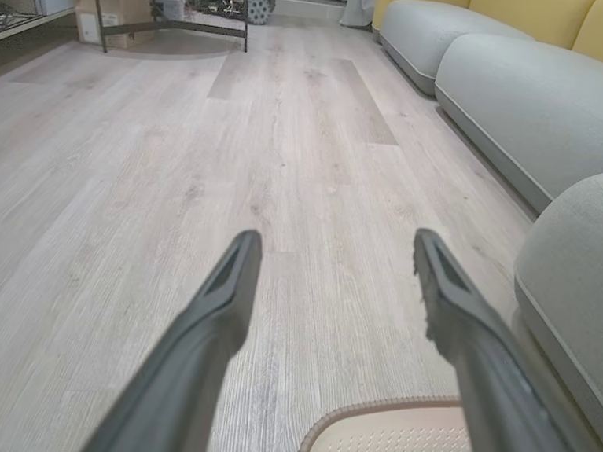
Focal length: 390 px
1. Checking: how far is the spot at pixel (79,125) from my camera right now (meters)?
1.262 meters
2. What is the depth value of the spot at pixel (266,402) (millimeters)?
597 millimeters
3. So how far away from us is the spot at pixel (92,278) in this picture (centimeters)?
76.9 centimeters
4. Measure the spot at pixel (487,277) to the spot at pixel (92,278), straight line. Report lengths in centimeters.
80.4 centimeters
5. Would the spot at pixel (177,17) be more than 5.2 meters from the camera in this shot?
Nope
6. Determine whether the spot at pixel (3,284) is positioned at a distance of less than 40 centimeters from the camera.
Nope
